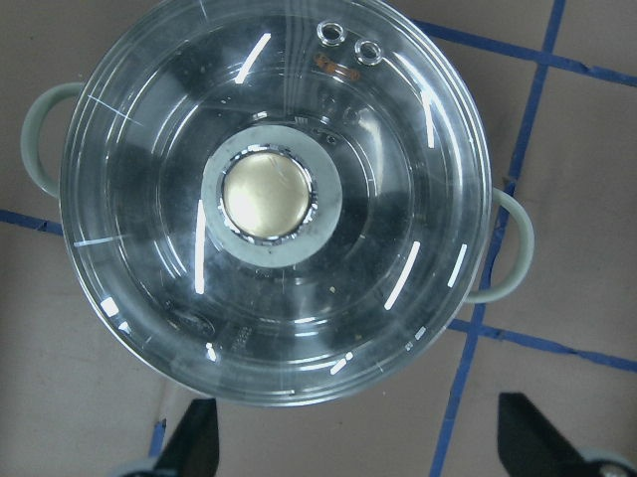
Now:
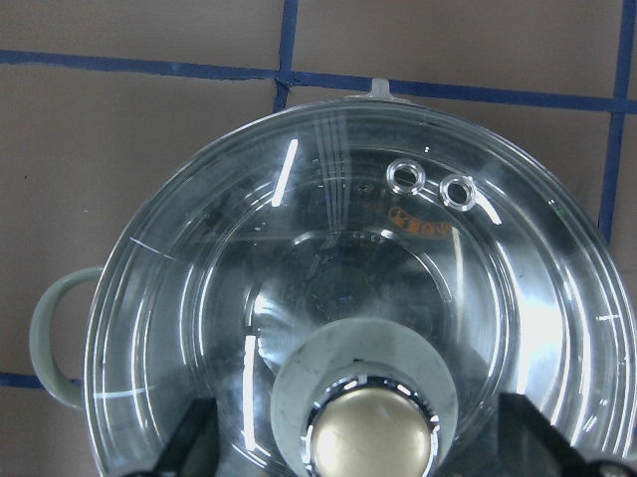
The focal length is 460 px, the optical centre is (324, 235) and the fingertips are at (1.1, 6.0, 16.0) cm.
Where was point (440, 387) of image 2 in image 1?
[330, 185]
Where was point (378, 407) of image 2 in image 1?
[275, 165]
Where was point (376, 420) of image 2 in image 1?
[272, 174]
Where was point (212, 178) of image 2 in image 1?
[191, 21]
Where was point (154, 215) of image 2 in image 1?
[144, 33]
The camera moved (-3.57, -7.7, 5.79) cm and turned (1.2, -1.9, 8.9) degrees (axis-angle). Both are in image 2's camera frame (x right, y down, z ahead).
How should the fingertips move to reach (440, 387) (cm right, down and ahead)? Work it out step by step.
Match in image 1: (330, 185)
Lens distortion: small
With the camera's turn undone = (330, 185) rotated by (-1.2, 1.9, -8.9) degrees = (338, 193)
Disparity in y = 193 - 387 = -194 px
Pixels from centre = 193 - 235 = -42 px
Depth = (focal length × move down - pixels from centre × move ahead) / disparity = (460 × (-7.7) - (-42) × 5.79) / (-194) = (-3542 - (-243.18)) / (-194) = -3298.82 / (-194) = 17.0 cm
Right of the camera = (x - centre x) × depth / focal length = (440 - 324) × 17.0 / 460 = 4.3 cm
Down from the camera = (y - centre y) × depth / focal length = (387 - 235) × 17.0 / 460 = 5.6 cm
From the fingertips = (right, down, depth) - fingertips = (4.3, 5.6, 17.0) - (1.1, 6.0, 16.0) = (3.2, -0.4, 1.0) cm
Would closing now pinch that exact spot? maybe
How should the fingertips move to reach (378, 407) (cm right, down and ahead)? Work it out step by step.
Match in image 1: (275, 165)
Lens distortion: small
With the camera's turn undone = (275, 165) rotated by (-1.2, 1.9, -8.9) degrees = (281, 182)
Disparity in y = 182 - 407 = -225 px
Pixels from centre = 182 - 235 = -53 px
Depth = (focal length × move down - pixels from centre × move ahead) / disparity = (460 × (-7.7) - (-53) × 5.79) / (-225) = (-3542 - (-306.87)) / (-225) = -3235.13 / (-225) = 14.4 cm
Right of the camera = (x - centre x) × depth / focal length = (378 - 324) × 14.4 / 460 = 1.7 cm
Down from the camera = (y - centre y) × depth / focal length = (407 - 235) × 14.4 / 460 = 5.4 cm
From the fingertips = (right, down, depth) - fingertips = (1.7, 5.4, 14.4) - (1.1, 6.0, 16.0) = (0.6, -0.6, -1.6) cm
Would closing now pinch that exact spot? yes
